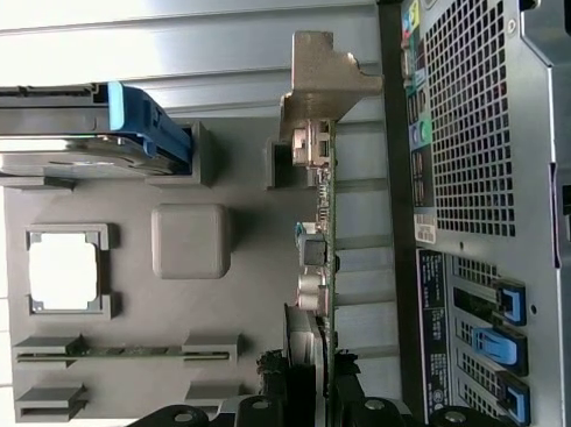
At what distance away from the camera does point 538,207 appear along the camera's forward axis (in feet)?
0.53

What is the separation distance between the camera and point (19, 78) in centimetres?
31.7

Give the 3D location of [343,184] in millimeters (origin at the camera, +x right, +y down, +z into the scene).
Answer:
(40, -20, 320)

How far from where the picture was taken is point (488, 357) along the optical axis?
8.03 inches

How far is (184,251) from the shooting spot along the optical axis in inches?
6.84

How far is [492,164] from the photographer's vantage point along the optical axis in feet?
0.64

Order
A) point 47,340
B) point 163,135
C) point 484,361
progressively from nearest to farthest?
point 163,135 → point 484,361 → point 47,340

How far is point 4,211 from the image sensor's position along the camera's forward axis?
1.014ft

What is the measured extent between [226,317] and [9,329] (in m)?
0.15

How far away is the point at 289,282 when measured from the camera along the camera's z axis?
315mm

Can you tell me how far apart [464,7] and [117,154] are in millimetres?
167

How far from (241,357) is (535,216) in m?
0.22

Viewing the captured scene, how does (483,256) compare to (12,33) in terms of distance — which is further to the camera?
(12,33)

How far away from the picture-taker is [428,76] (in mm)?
265

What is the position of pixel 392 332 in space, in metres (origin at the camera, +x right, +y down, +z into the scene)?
(0.076, 0.084, 0.322)

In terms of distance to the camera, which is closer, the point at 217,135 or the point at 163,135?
the point at 163,135

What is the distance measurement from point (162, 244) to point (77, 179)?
0.555 feet

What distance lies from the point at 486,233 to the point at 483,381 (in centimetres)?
10.9

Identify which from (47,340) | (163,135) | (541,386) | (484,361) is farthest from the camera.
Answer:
(47,340)

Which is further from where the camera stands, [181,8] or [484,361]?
[181,8]

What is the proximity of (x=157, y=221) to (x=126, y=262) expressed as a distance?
0.15 meters

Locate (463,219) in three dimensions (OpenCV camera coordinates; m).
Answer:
(0.088, 0.003, 0.229)

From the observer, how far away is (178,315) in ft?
1.03
